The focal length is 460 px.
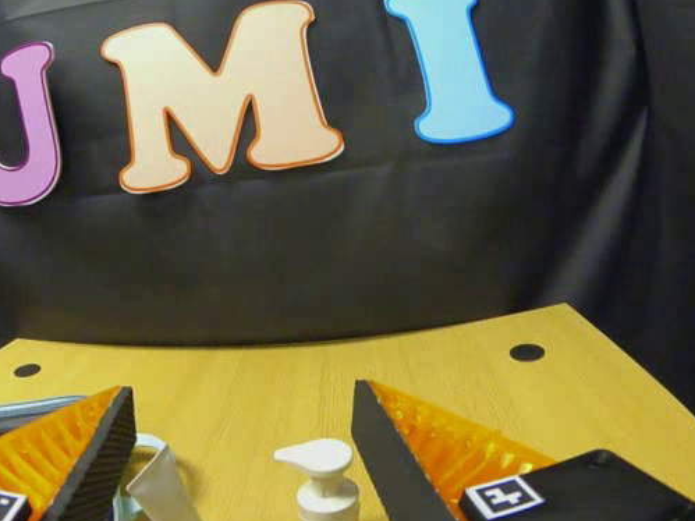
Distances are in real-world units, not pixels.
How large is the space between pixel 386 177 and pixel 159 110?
0.39 m

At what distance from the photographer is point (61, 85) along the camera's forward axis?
602 mm

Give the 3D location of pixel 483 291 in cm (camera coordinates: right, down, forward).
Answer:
(24.7, 6.9, 77.6)

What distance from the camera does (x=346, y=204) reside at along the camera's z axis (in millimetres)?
700

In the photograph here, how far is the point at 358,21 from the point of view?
0.65 metres

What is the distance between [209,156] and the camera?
66.2 centimetres

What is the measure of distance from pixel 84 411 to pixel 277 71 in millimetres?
659

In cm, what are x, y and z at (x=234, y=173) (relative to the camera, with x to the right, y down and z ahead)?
(-17.7, -15.5, 67.3)

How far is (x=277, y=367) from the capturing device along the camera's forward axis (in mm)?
716

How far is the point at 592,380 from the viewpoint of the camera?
21.77 inches

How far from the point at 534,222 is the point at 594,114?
0.872 ft

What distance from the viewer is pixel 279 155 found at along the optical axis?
26.40 inches

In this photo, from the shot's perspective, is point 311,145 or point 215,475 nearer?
point 215,475

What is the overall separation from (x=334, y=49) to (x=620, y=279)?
2.436 feet

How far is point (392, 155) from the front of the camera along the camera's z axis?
2.255ft

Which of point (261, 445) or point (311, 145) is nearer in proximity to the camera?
point (261, 445)

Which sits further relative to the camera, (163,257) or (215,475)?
(163,257)
